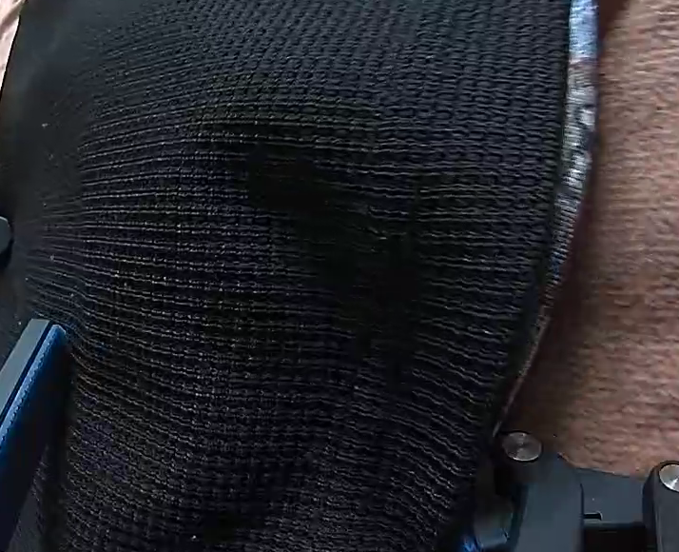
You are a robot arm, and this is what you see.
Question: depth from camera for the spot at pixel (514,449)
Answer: Around 9.6 cm.

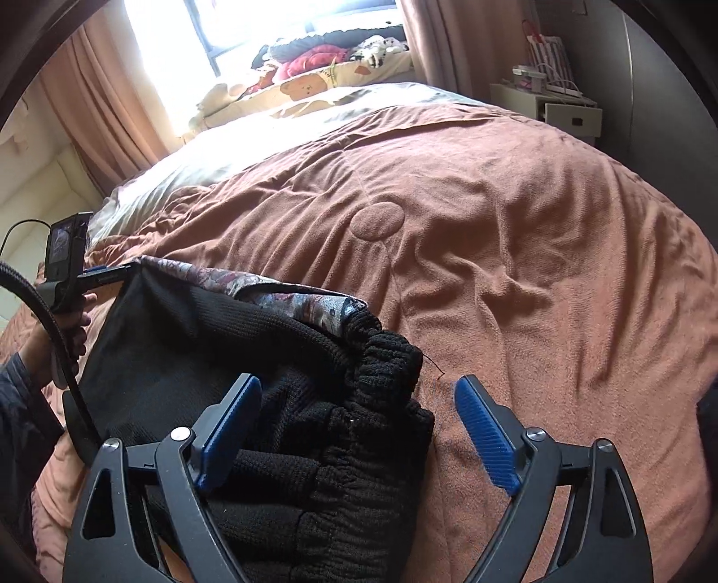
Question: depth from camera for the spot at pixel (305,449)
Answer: Around 12.5 cm.

